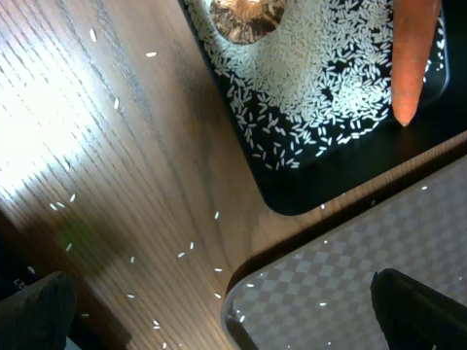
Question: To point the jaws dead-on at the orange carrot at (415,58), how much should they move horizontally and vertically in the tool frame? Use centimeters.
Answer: right 12.6 cm / up 5.1 cm

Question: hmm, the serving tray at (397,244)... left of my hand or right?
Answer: right

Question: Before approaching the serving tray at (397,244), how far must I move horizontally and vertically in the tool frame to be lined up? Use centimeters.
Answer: right 16.1 cm / down 11.4 cm

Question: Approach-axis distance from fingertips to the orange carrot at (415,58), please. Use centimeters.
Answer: 14.9 cm

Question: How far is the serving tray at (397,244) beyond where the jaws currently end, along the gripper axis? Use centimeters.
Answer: 16.5 cm

